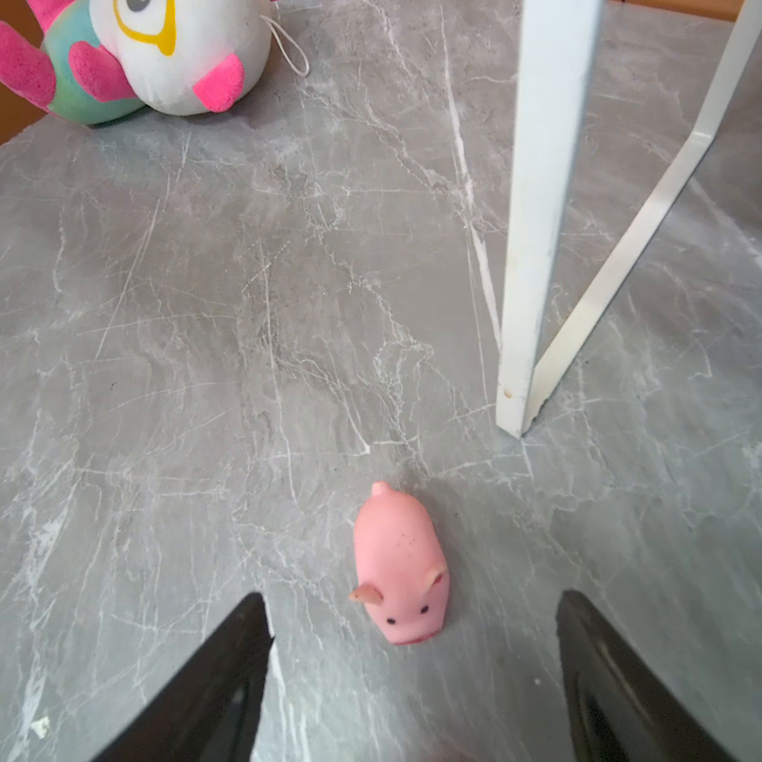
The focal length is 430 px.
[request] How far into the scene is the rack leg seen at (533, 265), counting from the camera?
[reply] 0.099 m
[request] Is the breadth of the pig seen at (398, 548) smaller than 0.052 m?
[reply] yes
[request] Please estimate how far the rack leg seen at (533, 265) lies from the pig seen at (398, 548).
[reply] 0.096 m
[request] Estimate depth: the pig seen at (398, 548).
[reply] 0.144 m
